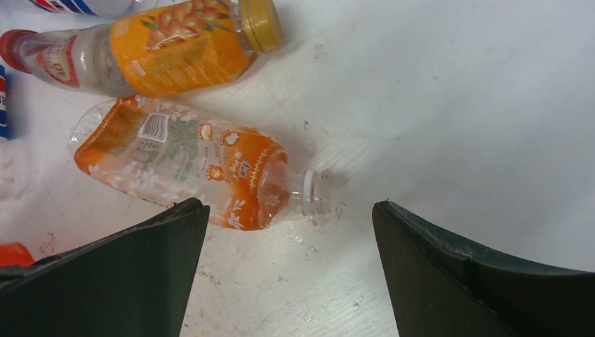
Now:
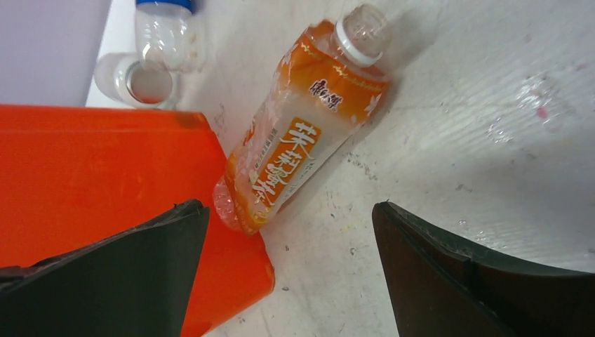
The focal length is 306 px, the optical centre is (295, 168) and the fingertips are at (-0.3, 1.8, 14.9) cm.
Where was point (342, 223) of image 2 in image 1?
[196, 330]
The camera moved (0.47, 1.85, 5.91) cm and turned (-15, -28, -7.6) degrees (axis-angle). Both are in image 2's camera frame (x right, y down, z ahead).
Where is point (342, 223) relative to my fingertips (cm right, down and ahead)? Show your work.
In image 1: (196, 330)
Lens distortion: small
Corrected for the turn = (196, 330) rotated by (15, 28, 7.6) degrees = (339, 230)
Shift in y = 230 − 223 = 7 px, too small to triangulate
Estimated depth ≈ 23.9 cm
Right of the camera = (x − centre x) × depth / focal length = (342 − 295) × 23.9 / 306 = 3.7 cm
Down from the camera = (y − centre y) × depth / focal length = (223 − 168) × 23.9 / 306 = 4.3 cm
Offset = (right, down, depth) − fingertips = (3.7, 4.3, 23.9) − (-0.3, 1.8, 14.9) = (4.0, 2.5, 9.0) cm
If I closed now, would that point be between the fingertips? no
